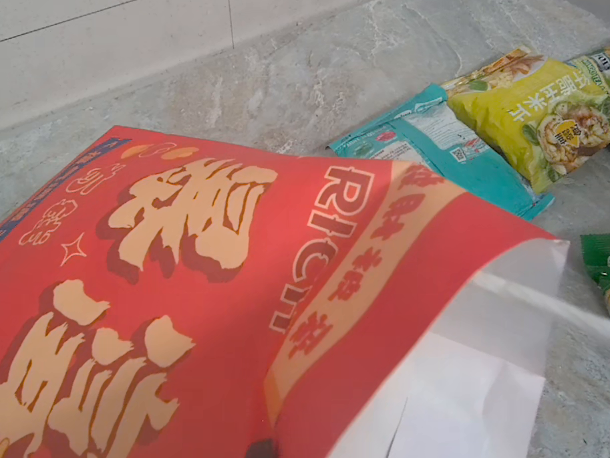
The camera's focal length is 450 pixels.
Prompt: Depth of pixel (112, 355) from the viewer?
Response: About 13.5 cm.

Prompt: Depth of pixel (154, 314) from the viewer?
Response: About 14.1 cm.

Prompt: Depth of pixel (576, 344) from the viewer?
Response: About 32.8 cm.

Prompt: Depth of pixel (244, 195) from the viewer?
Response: About 15.8 cm.

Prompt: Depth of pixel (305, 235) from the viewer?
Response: About 14.0 cm.

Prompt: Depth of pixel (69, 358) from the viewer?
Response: About 13.5 cm.

